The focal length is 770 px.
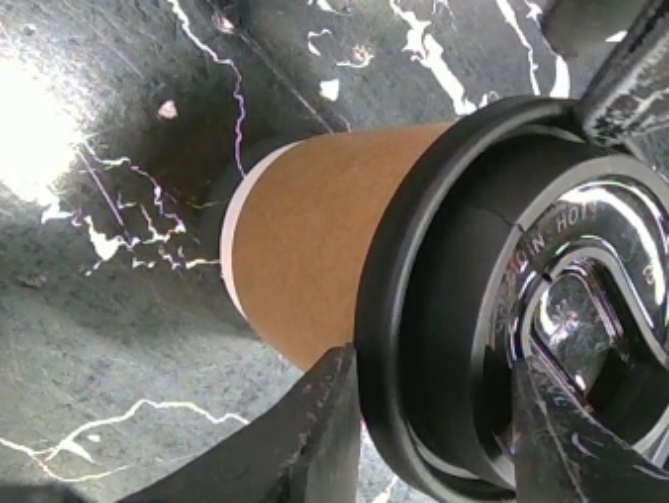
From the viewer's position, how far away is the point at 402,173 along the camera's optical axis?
0.498 ft

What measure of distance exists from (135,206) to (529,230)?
0.107m

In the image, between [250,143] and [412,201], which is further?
[250,143]

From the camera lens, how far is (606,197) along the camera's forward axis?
15.0 cm

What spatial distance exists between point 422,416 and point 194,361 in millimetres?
95

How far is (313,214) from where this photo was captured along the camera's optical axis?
17.1 centimetres

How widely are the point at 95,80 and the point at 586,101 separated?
4.52 inches

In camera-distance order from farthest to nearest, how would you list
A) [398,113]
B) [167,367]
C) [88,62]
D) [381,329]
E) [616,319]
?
1. [398,113]
2. [167,367]
3. [88,62]
4. [616,319]
5. [381,329]

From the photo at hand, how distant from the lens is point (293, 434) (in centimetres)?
10.0

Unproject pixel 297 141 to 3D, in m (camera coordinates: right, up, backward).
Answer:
(-0.010, 0.031, -0.225)

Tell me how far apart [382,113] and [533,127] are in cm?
9.4

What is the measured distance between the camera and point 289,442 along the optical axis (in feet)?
0.318

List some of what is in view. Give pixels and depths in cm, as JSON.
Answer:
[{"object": "black lid", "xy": [497, 284], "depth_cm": 13.2}, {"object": "brown paper cup", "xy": [331, 230], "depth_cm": 16.2}]

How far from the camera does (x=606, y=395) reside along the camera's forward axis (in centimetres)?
16.6

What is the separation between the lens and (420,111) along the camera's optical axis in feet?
0.815

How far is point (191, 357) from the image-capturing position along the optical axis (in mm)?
219

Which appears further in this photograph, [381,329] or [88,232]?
[88,232]

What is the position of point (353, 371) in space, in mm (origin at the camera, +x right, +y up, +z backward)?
(3, -20, -131)
